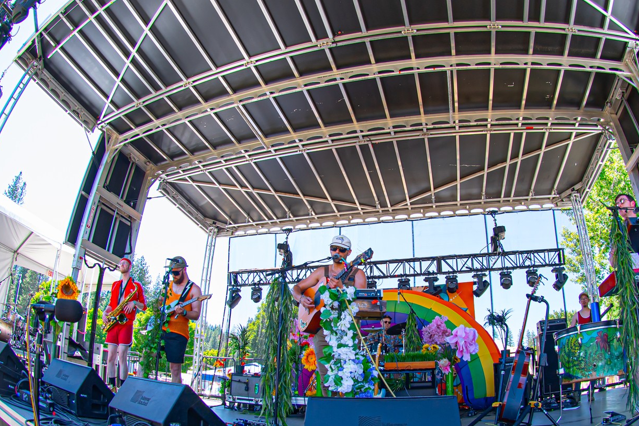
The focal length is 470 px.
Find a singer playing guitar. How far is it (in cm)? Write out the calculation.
Location: (327, 279)
Edges: (317, 371), (344, 235)
Apparent span = sqrt((344 - 317)**2 + (371 - 235)**2) = 139 px
Physical span ~ 134.8 cm
Depth = focal length * physical span / apparent span = 470 * 134.8 / 139 = 455.8 cm
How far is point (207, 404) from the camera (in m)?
3.219
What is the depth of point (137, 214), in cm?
348.9
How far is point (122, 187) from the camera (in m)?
3.464
